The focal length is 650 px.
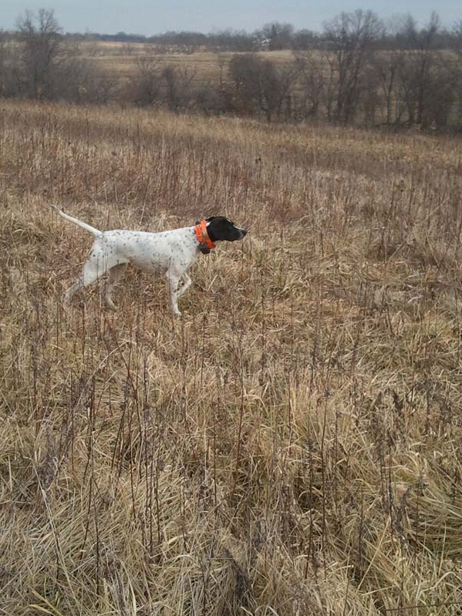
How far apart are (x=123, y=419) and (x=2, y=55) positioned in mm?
30745

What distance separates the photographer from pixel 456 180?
554 inches

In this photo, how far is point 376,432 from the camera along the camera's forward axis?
3.08 metres

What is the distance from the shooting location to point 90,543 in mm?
2323

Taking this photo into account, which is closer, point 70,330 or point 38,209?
point 70,330

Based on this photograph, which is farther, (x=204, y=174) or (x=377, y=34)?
(x=377, y=34)

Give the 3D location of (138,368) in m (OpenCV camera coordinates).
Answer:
(-0.51, 0.33, 3.56)

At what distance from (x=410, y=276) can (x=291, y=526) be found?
402 centimetres

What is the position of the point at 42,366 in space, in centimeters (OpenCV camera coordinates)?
(-97, 30, 336)

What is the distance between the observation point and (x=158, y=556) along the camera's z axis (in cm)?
232

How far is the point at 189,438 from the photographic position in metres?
2.96

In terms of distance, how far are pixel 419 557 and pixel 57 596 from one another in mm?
1281

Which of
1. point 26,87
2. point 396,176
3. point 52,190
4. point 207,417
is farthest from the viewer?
point 26,87

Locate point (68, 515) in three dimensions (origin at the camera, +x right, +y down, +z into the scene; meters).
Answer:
(-0.62, 0.78, 2.48)

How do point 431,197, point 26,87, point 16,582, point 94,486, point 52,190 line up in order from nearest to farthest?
point 16,582, point 94,486, point 52,190, point 431,197, point 26,87

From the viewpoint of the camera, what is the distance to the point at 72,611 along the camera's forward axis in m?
2.05

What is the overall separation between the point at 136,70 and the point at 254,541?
3673 centimetres

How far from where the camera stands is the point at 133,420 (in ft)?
10.0

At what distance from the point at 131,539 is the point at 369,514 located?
96cm

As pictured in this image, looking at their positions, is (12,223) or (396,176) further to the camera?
(396,176)

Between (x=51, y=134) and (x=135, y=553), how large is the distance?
9275 millimetres

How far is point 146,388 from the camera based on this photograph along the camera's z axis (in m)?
3.11

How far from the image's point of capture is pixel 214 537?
234 cm
